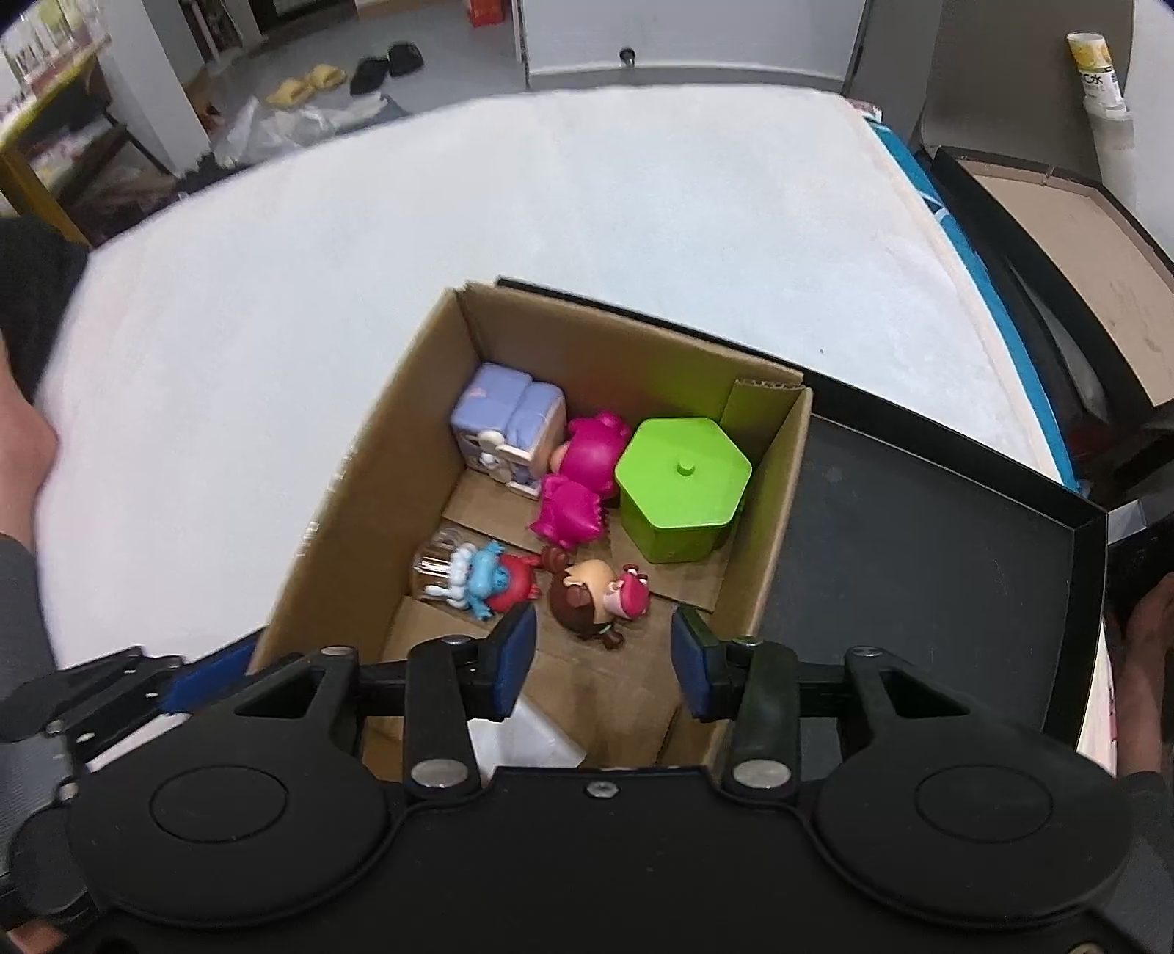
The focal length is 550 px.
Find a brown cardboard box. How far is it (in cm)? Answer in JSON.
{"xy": [405, 481], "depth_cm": 22.5}
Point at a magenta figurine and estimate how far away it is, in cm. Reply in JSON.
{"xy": [580, 481], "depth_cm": 24.4}
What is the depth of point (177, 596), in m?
0.269
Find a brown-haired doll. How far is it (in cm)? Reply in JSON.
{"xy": [588, 597], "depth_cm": 22.4}
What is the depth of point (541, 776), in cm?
5.6
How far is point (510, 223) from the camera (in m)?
0.373
